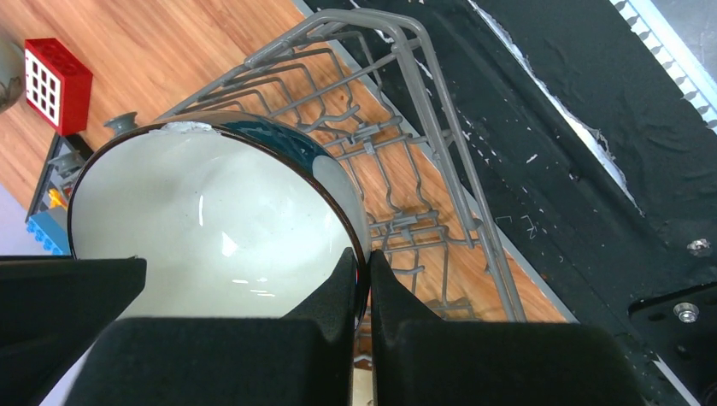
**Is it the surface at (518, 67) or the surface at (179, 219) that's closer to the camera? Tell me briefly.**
The surface at (179, 219) is closest.

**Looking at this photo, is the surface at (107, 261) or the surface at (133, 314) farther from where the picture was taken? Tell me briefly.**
The surface at (133, 314) is deeper.

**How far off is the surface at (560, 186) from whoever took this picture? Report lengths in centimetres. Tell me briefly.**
The surface at (560, 186) sits about 26.2 cm away.

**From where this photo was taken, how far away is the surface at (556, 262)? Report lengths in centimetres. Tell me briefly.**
I'd say 29.1 cm.

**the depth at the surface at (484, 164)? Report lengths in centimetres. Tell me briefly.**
It's 28.2 cm away.

